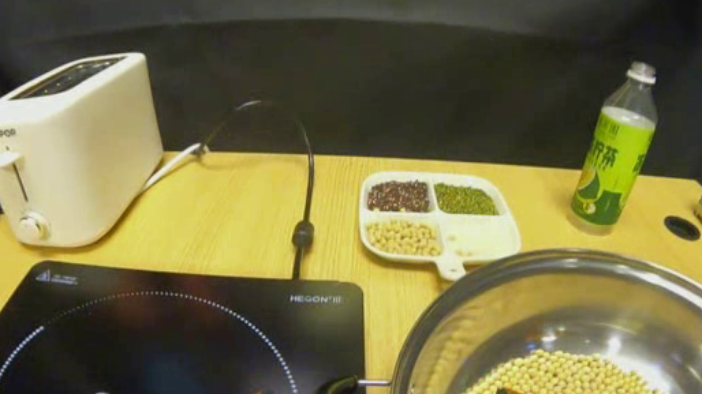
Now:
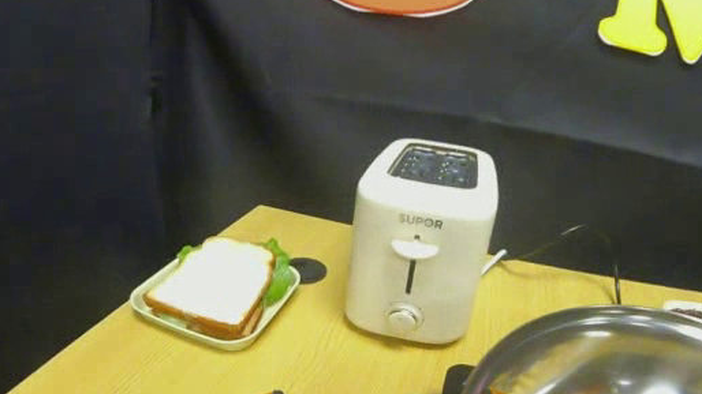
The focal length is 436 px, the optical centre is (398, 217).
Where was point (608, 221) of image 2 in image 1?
[326, 101]
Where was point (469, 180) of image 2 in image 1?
[80, 83]
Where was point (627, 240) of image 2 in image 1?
[356, 119]
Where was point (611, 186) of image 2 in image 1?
[319, 63]
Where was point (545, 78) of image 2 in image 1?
out of view
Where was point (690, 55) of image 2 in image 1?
out of view
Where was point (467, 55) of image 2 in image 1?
out of view
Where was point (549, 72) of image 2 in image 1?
out of view
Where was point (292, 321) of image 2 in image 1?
out of view
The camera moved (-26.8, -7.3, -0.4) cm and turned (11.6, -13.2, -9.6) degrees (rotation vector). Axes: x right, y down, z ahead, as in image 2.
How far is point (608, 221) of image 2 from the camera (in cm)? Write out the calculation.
Match in image 1: (326, 101)
Lens distortion: too large to triangulate
Estimated depth ≈ 62.9 cm
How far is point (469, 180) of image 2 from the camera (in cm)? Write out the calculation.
Match in image 1: (80, 83)
Lens distortion: too large to triangulate
Estimated depth ≈ 39.3 cm
